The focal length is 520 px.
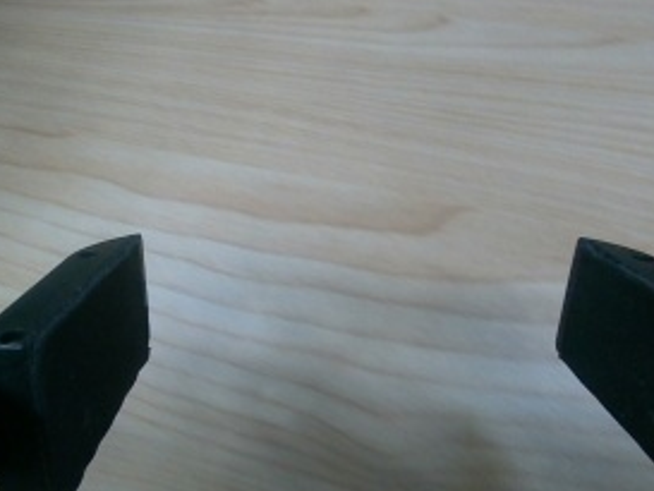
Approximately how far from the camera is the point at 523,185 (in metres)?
0.16

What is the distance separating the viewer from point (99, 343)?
77 mm

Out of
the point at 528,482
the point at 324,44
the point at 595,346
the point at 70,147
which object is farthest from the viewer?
the point at 324,44

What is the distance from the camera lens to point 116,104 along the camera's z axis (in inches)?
7.29

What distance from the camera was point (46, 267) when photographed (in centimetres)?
14.6

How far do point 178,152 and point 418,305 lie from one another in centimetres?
9.3

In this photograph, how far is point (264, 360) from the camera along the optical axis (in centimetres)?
13.0

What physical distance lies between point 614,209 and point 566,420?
6.7 centimetres

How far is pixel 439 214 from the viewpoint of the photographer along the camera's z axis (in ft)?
0.51

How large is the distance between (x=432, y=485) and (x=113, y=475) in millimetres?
71

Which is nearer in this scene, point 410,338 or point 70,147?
point 410,338

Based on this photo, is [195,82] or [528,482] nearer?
[528,482]

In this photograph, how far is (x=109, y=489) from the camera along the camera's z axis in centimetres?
11.3

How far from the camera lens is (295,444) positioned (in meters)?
0.12

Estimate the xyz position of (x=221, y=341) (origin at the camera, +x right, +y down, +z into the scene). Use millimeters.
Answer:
(-27, 25, 133)

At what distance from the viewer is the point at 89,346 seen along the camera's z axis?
0.07m

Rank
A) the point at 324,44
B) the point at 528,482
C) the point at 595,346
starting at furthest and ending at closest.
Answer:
the point at 324,44
the point at 528,482
the point at 595,346

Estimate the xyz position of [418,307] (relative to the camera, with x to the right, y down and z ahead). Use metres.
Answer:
(0.024, 0.016, 0.138)

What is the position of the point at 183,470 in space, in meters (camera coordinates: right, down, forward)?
(-0.033, 0.051, 0.116)

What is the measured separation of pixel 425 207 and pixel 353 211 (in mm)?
21

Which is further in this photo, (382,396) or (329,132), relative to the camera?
(329,132)

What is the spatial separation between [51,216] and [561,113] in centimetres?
16.9

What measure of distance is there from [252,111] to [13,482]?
0.462 feet
